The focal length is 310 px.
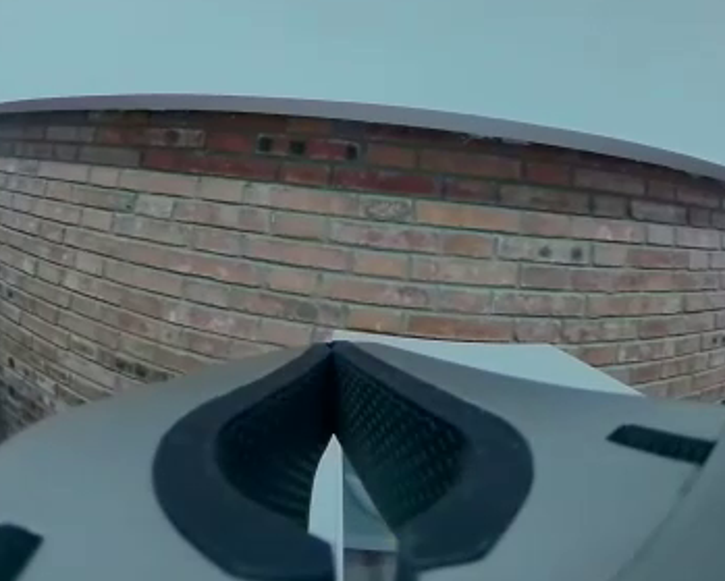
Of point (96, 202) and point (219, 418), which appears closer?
point (219, 418)

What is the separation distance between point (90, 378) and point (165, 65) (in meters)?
0.852

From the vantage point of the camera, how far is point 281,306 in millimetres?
681

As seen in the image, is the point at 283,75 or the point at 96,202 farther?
the point at 96,202

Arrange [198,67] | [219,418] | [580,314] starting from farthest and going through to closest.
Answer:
[580,314] > [198,67] > [219,418]

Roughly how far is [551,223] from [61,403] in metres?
1.420

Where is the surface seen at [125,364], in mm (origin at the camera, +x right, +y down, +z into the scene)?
(-595, 227, 705)

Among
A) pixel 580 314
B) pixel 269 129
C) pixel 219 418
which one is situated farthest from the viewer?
pixel 580 314

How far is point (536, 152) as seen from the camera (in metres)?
0.639

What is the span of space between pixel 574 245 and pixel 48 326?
141.9 cm

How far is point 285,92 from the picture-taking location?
47.6cm

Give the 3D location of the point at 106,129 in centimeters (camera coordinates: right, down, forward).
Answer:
(-70.4, -40.1, 61.2)

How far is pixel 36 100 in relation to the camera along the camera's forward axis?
46.0 cm

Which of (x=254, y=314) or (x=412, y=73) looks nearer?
(x=412, y=73)

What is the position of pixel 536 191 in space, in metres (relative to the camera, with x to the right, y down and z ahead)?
(0.402, -0.202, 0.653)

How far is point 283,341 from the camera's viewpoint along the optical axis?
2.271 ft

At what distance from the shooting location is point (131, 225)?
652 millimetres

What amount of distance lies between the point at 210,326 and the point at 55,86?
748 millimetres

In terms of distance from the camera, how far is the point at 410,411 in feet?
0.276

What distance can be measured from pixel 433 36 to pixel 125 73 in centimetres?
67.5

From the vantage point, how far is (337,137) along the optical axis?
0.627 m

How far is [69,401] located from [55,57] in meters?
1.000

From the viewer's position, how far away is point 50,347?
0.704 m
